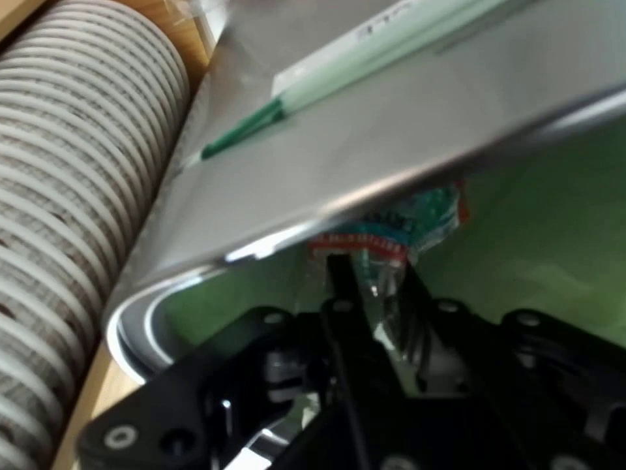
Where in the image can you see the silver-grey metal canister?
(283, 188)

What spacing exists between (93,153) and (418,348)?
133 mm

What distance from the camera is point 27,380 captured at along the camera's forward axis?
0.12m

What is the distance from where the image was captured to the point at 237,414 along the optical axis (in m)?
0.10

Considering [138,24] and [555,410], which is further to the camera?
[138,24]

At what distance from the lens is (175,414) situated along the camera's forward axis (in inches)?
3.40

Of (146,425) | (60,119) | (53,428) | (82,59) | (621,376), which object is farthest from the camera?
(82,59)

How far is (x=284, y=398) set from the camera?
12.3cm

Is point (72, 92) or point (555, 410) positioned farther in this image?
point (72, 92)

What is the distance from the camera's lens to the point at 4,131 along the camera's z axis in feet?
0.51

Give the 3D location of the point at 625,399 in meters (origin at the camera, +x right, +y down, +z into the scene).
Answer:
(0.064, 0.034, 0.103)

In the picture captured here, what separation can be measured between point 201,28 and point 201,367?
0.21 metres

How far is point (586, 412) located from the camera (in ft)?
0.36

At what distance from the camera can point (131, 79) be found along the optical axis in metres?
0.21

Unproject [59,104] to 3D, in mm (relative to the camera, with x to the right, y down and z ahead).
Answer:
(-98, -50, 177)

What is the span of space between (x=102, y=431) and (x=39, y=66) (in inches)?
6.51

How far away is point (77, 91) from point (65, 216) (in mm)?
60

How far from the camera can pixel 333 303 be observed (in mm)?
131

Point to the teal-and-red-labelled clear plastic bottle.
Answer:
(396,230)
